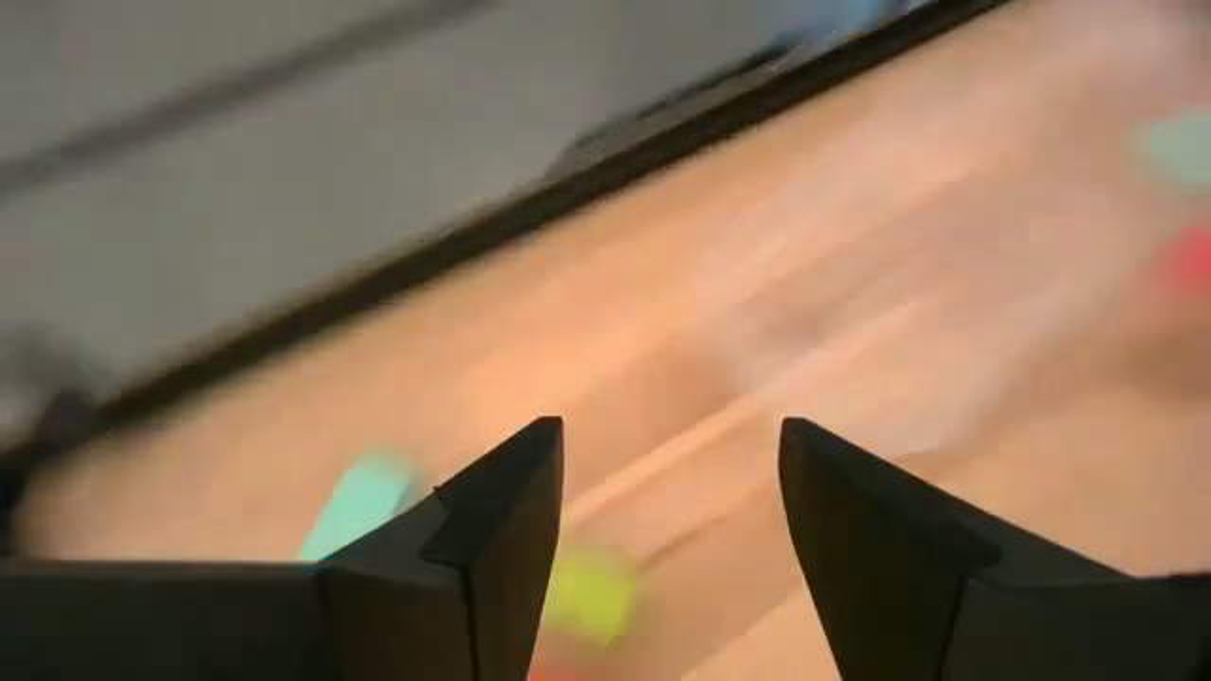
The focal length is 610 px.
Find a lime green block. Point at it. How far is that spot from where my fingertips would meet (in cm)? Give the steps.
Where the fingertips would meet: pixel (668, 453), depth ~ 11.0 cm
Lime green block: pixel (595, 587), depth ~ 28.7 cm
Forward = object depth - fingertip depth = 28.7 - 11.0 = 17.7 cm
Right of the fingertips ~ -1.8 cm
Down from the fingertips ~ 9.4 cm
Distance = sqrt(forward**2 + right**2 + down**2) = sqrt(17.7**2 + (-1.8)**2 + 9.4**2) = 20.1 cm
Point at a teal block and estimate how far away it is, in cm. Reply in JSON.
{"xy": [1175, 139], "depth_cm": 41.0}
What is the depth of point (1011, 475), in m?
0.319
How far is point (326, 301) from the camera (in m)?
0.328
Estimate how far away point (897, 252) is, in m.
0.368
